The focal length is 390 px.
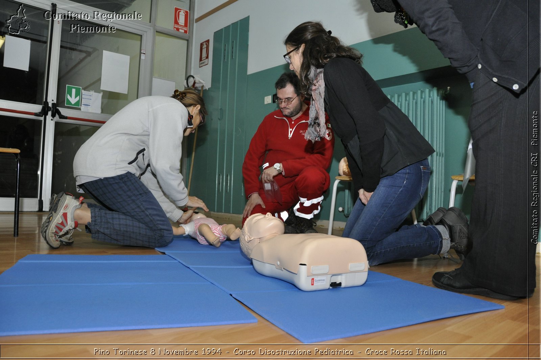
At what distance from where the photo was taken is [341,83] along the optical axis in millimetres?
1658

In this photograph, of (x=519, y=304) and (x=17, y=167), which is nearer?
(x=519, y=304)

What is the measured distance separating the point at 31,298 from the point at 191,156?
471 centimetres

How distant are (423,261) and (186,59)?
4833 mm

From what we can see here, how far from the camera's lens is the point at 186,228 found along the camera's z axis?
2.65 meters

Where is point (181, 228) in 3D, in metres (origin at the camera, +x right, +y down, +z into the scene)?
(-0.61, 0.33, 2.65)

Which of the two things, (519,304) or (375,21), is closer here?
(519,304)

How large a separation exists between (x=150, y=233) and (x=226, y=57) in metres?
3.49

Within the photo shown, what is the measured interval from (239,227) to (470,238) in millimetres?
2561

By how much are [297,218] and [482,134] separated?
1754 mm

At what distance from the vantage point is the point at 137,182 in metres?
2.18

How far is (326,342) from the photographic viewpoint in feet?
2.94

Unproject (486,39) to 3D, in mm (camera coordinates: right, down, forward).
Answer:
(743, -482, 1330)

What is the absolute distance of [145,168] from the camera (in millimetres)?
2355

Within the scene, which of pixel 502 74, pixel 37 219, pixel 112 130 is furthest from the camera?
pixel 37 219

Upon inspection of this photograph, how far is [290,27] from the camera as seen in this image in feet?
13.5

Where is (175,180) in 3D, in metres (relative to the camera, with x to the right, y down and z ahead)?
(-0.53, 0.00, 2.17)

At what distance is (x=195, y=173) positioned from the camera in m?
5.64

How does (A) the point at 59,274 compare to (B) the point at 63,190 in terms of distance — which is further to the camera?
(B) the point at 63,190

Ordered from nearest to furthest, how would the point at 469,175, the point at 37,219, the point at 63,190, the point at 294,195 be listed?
the point at 469,175, the point at 294,195, the point at 37,219, the point at 63,190

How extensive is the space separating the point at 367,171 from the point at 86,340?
1.24 m

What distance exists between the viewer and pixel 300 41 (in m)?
1.86

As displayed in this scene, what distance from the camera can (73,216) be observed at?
6.95ft
